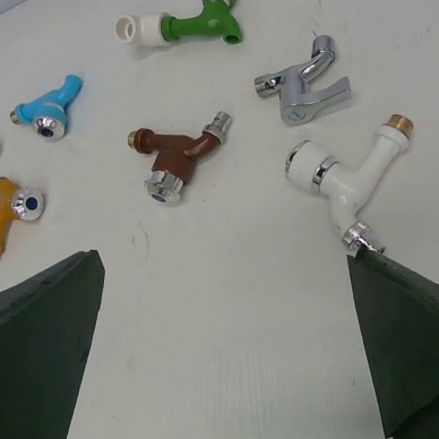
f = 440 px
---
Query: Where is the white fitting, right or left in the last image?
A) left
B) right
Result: A)
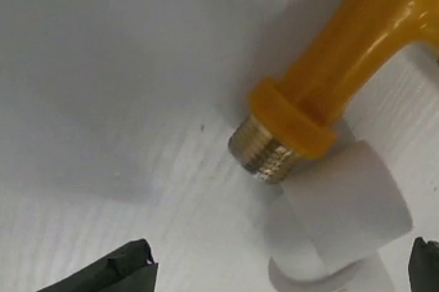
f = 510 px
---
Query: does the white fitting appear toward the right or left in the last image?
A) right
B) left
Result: A)
